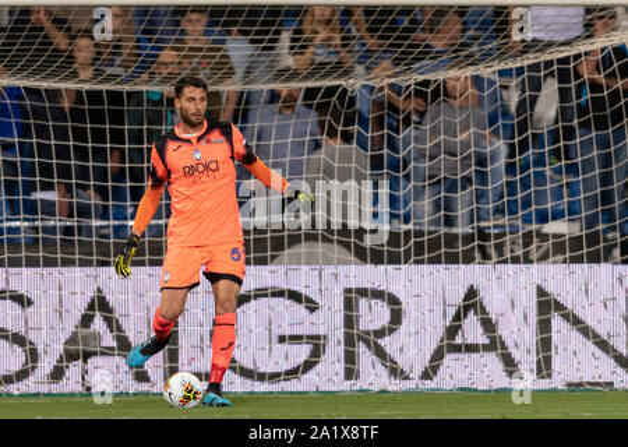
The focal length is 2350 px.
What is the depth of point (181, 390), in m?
12.406
